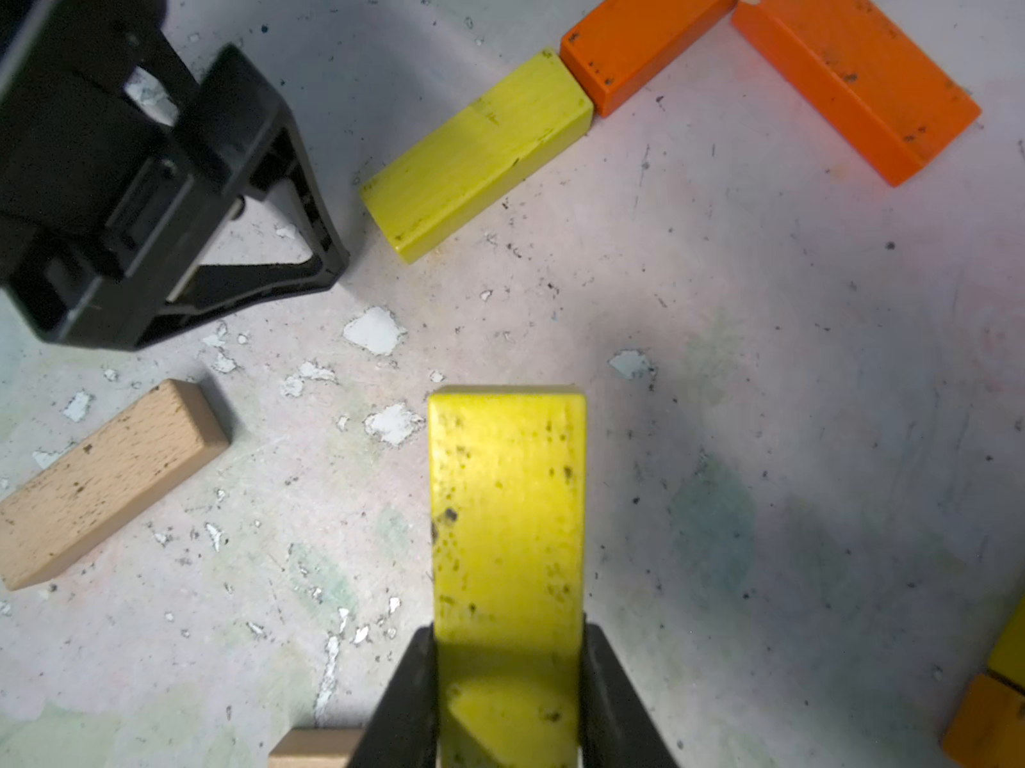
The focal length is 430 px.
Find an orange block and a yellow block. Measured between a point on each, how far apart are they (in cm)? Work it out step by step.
Orange block: pixel (848, 59), depth ≈ 15.5 cm
Yellow block: pixel (528, 118), depth ≈ 15.9 cm
Gap in the image plane ≈ 11.6 cm
Depth gap = 15.9 − 15.5 = 0.4 cm
Total distance = √(gap in the image plane² + depth gap²) = √(11.6² + 0.4²) = 11.6 cm
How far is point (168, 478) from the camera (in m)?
0.161
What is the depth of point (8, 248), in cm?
8.1
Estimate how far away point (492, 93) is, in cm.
16.1
